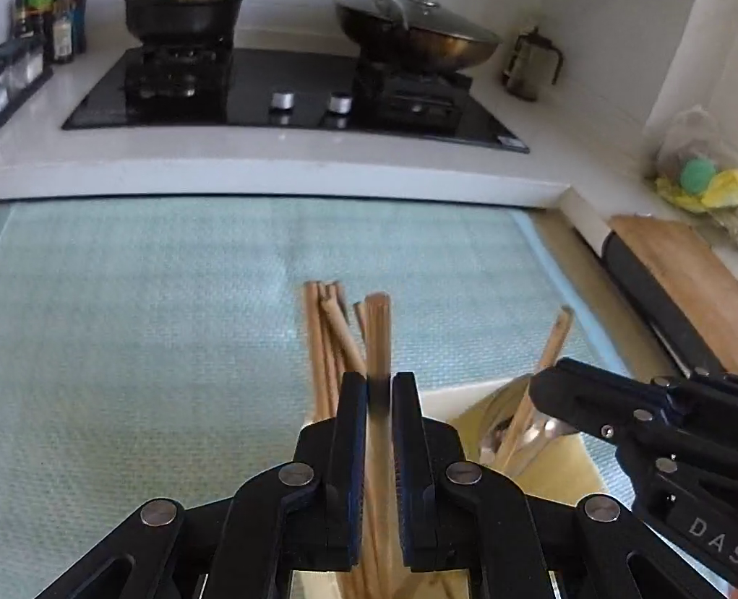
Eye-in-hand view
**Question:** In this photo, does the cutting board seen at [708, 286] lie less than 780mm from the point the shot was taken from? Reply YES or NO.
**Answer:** YES

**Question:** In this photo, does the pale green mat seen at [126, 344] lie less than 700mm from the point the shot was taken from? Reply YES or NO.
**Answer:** YES

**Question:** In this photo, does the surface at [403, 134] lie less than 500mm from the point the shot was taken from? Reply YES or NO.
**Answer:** NO

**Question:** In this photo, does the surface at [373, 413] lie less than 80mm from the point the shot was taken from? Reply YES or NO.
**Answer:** NO

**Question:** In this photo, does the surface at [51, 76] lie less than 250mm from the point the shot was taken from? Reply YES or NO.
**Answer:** NO

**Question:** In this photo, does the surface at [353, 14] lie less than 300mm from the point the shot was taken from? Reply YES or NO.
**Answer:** NO

